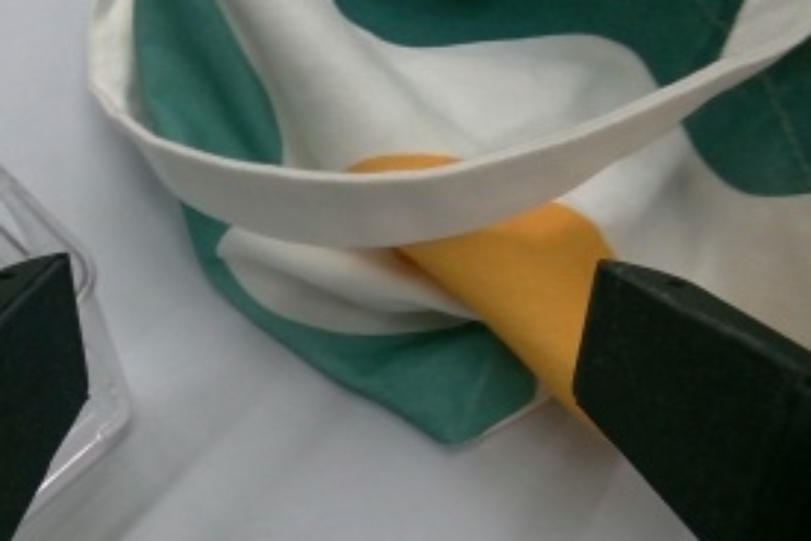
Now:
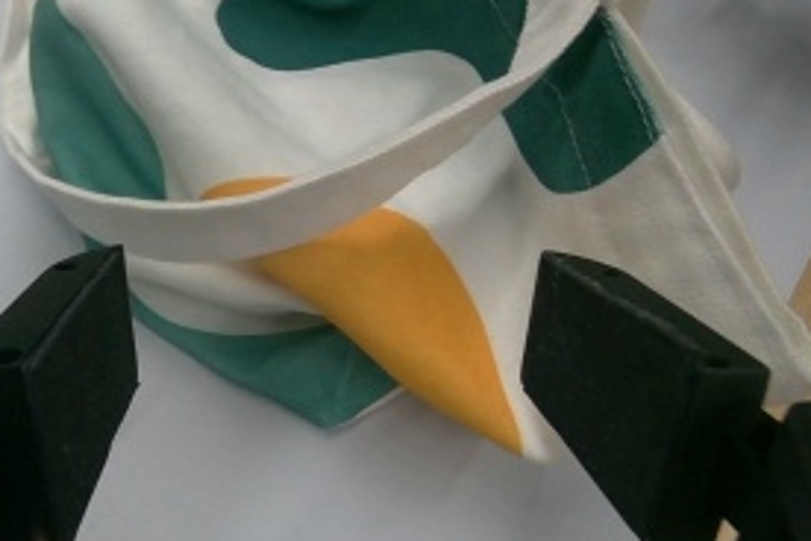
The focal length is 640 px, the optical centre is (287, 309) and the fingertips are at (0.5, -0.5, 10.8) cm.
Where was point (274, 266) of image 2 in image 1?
[426, 256]
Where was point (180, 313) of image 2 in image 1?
[288, 304]
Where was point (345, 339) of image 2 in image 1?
[497, 346]
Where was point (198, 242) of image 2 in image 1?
[343, 221]
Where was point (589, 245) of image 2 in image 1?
out of view
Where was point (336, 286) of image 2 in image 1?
[501, 284]
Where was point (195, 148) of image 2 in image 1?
[343, 115]
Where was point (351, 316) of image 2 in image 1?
[514, 319]
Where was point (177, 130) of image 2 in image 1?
[321, 95]
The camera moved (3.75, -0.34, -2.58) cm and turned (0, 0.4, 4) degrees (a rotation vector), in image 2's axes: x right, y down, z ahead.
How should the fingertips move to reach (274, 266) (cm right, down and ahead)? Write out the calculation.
Same point in image 1: (426, 256)
Lens distortion: small
Corrected for the turn = (426, 256) rotated by (0, -0.4, -4) degrees = (417, 247)
Disparity in x = 417 - 274 = 143 px
Pixels from centre = 417 - 287 = 130 px
Depth = (focal length · move right - pixels from centre · move ahead) / disparity = (640 · 3.75 - 130 · (-2.58)) / 143 = (2400 - (-335.4)) / 143 = 2735.4 / 143 = 19.1 cm
Right of the camera = (x - centre x) · depth / focal length = (274 - 287) · 19.1 / 640 = -0.4 cm
Down from the camera = (y - centre y) · depth / focal length = (266 - 309) · 19.1 / 640 = -1.3 cm
Offset = (right, down, depth) - fingertips = (-0.4, -1.3, 19.1) - (0.5, -0.5, 10.8) = (-0.9, -0.8, 8.3) cm
Between the fingers? no
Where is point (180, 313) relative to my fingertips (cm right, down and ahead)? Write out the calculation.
Same point in image 1: (288, 304)
Lens distortion: small
Corrected for the turn = (288, 304) rotated by (0, -0.4, -4) degrees = (283, 304)
Disparity in x = 283 - 180 = 103 px
Pixels from centre = 283 - 287 = -4 px
Depth = (focal length · move right - pixels from centre · move ahead) / disparity = (640 · 3.75 - (-4) · (-2.58)) / 103 = (2400 - 10.32) / 103 = 2389.68 / 103 = 23.2 cm
Right of the camera = (x - centre x) · depth / focal length = (180 - 287) · 23.2 / 640 = -3.9 cm
Down from the camera = (y - centre y) · depth / focal length = (313 - 309) · 23.2 / 640 = 0.1 cm
Offset = (right, down, depth) - fingertips = (-3.9, 0.1, 23.2) - (0.5, -0.5, 10.8) = (-4.4, 0.6, 12.4) cm
Between the fingers? no
